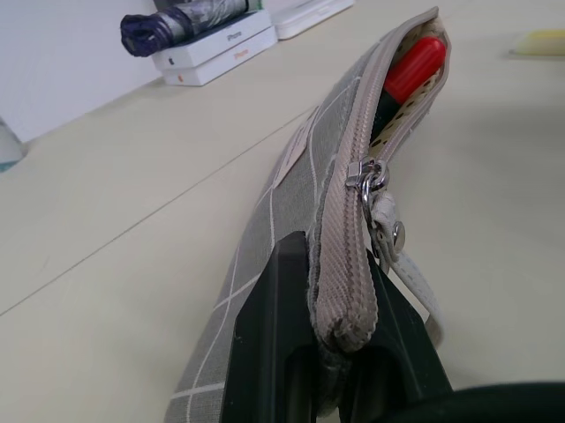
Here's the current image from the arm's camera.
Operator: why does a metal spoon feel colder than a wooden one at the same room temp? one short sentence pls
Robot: Metal conducts heat away from your hand faster than wood does.
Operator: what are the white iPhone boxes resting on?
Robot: the light tabletop
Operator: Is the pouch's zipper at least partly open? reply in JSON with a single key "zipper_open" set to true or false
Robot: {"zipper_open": true}
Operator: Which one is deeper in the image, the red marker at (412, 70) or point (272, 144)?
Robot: point (272, 144)
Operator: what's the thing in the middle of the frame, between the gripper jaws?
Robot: It's a grey fabric zip pouch with white lines and a pinkish zipper.
